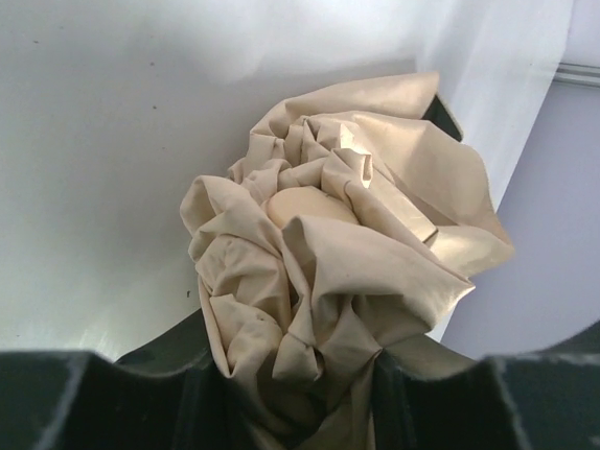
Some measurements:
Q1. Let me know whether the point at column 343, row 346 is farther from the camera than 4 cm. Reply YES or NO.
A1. YES

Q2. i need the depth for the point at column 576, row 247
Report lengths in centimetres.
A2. Depth: 74.5 cm.

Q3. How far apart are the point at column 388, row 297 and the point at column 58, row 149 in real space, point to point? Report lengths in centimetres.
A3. Best guess: 9.0 cm.

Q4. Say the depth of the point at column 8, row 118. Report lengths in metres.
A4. Around 0.089 m.

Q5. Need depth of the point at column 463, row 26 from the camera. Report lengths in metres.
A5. It's roughly 0.295 m from the lens.

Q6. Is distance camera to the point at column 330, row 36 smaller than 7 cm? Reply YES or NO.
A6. NO

